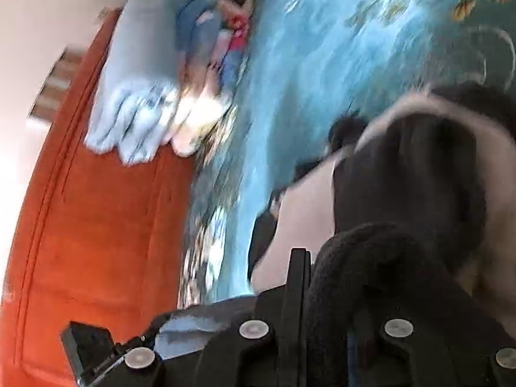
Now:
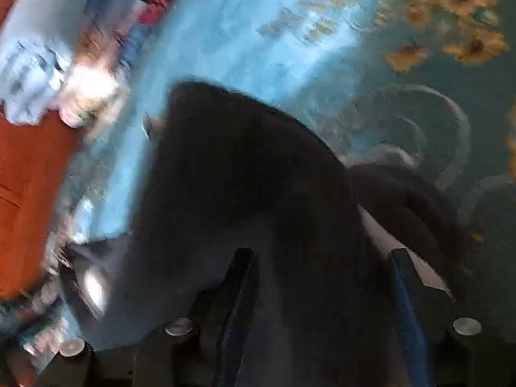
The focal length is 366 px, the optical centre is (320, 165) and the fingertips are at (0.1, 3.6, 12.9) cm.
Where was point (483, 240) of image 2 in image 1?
out of view
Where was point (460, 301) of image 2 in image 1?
out of view
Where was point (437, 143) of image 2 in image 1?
[497, 61]
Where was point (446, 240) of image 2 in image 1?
out of view
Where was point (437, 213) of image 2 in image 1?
[505, 104]
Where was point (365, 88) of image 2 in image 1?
[438, 41]
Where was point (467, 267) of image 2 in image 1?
out of view
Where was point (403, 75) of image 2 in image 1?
[462, 24]
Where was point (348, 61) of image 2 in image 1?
[422, 26]
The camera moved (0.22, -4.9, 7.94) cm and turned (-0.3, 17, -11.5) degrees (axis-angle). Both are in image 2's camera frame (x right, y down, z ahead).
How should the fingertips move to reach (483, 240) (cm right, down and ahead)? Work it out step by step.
Same point in image 1: out of view, so can't triangulate
Estimated depth ≈ 17.0 cm
Right of the camera ≈ 8.2 cm
Down from the camera ≈ 3.8 cm
From the fingertips = (right, down, depth) − fingertips = (8.2, 3.8, 17.0) − (0.1, 3.6, 12.9) = (8.1, 0.2, 4.1) cm
Between the fingers? no
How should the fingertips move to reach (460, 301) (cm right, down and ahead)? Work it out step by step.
Same point in image 1: out of view, so can't triangulate
Estimated depth ≈ 16.4 cm
Right of the camera ≈ 7.0 cm
Down from the camera ≈ 6.8 cm
From the fingertips = (right, down, depth) − fingertips = (7.0, 6.8, 16.4) − (0.1, 3.6, 12.9) = (6.9, 3.2, 3.5) cm
Between the fingers? no
